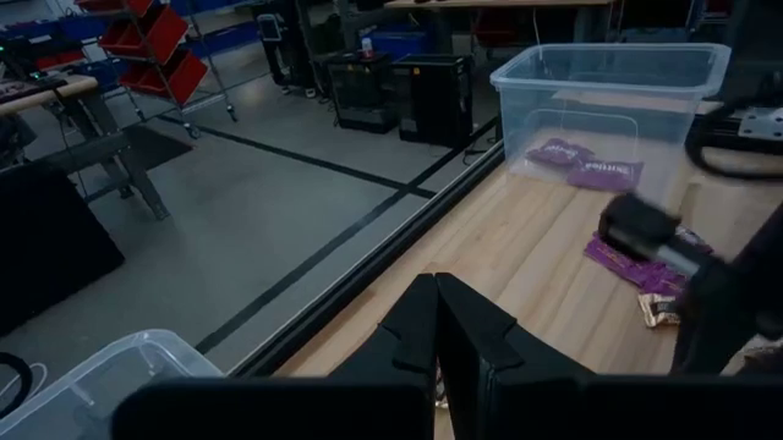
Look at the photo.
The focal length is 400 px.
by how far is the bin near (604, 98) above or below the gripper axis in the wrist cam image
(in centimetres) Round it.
4 cm up
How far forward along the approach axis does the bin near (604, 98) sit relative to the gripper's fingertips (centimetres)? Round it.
~38 cm
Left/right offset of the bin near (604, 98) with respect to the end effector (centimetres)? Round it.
23 cm right
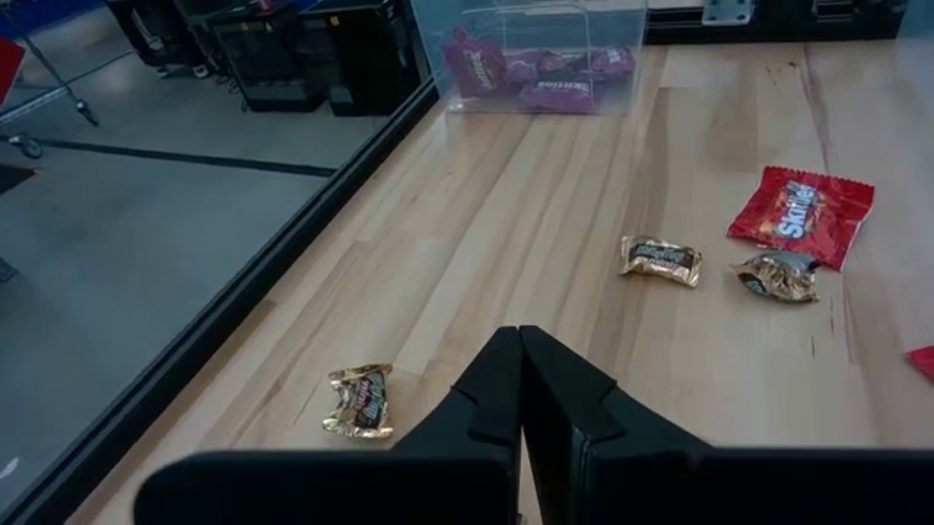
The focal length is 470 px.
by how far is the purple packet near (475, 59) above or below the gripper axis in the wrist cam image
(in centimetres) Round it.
9 cm up
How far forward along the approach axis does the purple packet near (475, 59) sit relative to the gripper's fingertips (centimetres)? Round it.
~44 cm
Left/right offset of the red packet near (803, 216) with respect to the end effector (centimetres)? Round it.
22 cm right
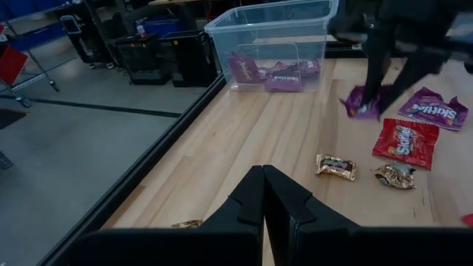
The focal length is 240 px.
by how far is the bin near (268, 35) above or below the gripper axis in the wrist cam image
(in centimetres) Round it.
8 cm up
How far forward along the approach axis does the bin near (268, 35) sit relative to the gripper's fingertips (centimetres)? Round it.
~39 cm
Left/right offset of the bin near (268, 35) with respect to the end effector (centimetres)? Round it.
5 cm right
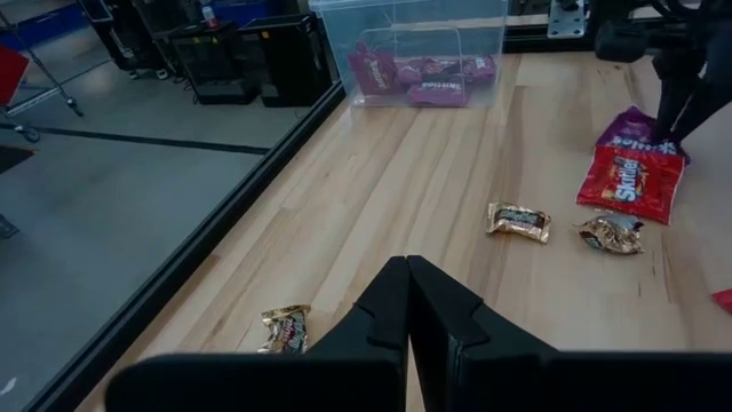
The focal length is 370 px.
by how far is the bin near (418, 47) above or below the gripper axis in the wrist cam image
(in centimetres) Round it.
9 cm up
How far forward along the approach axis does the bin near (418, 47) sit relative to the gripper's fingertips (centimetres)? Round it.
~41 cm
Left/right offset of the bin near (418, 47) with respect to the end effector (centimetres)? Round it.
5 cm right
